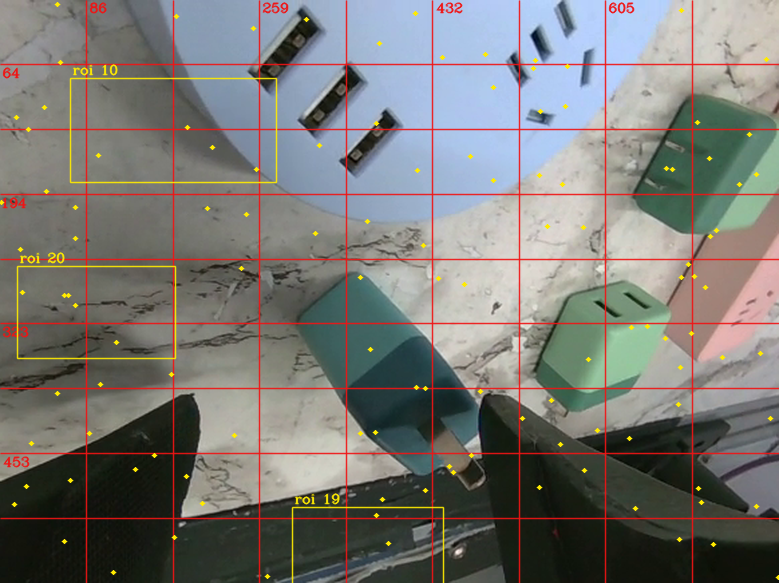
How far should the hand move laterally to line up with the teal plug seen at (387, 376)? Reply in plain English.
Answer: For the teal plug seen at (387, 376): 0.013 metres to the right.
